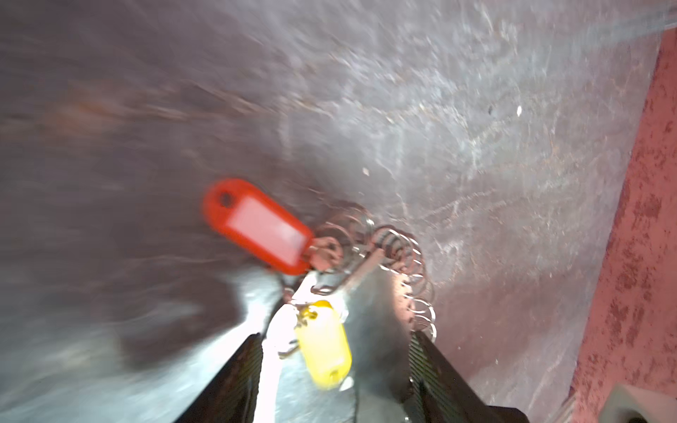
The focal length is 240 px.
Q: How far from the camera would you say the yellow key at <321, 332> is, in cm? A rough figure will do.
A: Roughly 12 centimetres from the viewpoint.
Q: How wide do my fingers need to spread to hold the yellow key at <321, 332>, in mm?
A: Maybe 23 millimetres.
